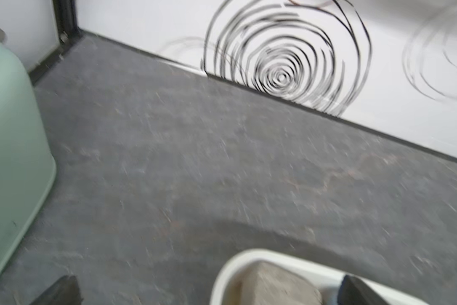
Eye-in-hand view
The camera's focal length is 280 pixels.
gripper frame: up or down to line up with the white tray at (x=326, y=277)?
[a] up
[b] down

b

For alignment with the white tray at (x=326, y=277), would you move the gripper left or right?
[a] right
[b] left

a

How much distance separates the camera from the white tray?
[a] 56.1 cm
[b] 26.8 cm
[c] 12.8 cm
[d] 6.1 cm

b

